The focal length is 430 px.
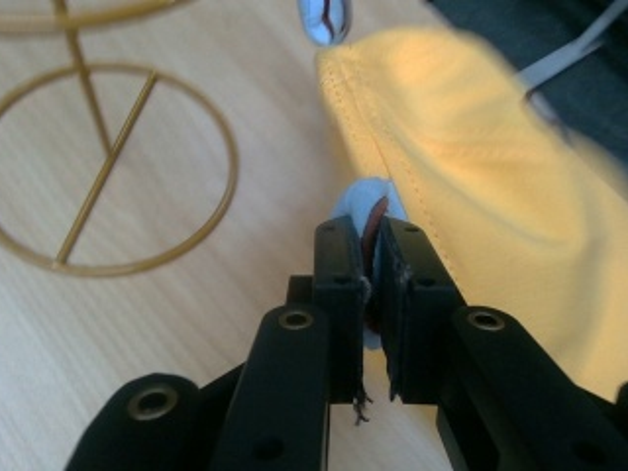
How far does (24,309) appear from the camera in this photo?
0.779 ft

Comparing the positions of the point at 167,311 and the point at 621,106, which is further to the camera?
the point at 621,106

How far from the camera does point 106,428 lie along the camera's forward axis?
0.175 feet

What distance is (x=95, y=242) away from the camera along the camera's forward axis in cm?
26.0

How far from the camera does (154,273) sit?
260mm

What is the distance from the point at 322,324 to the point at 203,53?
12.55 inches

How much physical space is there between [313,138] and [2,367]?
23.9 centimetres

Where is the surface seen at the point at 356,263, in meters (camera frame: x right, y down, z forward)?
(0.009, 0.006, 0.086)

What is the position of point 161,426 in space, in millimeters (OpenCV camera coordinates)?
(-19, 24, 54)

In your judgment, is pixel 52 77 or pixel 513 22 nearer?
pixel 52 77

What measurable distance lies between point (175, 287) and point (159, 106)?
0.135 meters

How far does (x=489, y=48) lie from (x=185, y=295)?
1448 millimetres

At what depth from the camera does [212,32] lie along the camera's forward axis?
0.345 m

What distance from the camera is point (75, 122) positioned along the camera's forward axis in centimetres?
28.8

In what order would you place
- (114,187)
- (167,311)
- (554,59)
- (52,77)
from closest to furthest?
1. (167,311)
2. (114,187)
3. (52,77)
4. (554,59)

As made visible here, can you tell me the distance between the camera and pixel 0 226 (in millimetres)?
251

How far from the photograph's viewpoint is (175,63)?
1.064 feet
